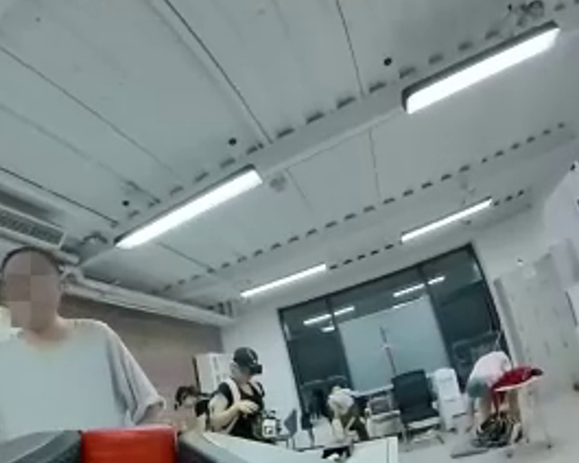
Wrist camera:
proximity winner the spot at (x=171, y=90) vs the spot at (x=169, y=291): The spot at (x=171, y=90).
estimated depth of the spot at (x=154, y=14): 1.3 metres.
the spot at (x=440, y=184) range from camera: 4.1 metres.
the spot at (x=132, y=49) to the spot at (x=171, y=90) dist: 0.4 metres.
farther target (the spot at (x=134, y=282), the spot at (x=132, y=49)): The spot at (x=134, y=282).
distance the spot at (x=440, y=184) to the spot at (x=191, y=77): 3.3 metres.
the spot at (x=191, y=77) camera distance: 1.8 metres.
